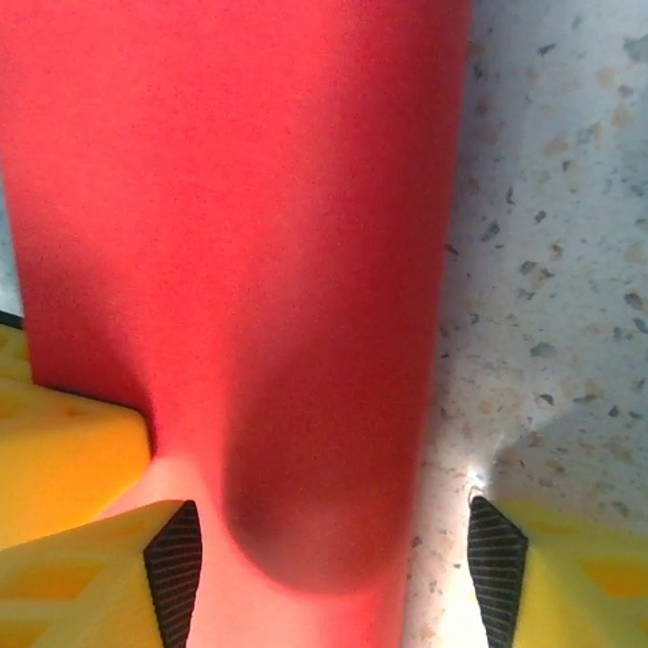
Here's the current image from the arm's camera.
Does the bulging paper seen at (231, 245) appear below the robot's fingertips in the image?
No.
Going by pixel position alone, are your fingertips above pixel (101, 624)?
Yes.
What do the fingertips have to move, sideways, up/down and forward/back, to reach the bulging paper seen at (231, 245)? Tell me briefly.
Estimate: 0.7 inches to the left, 1.8 inches up and 0.6 inches forward.
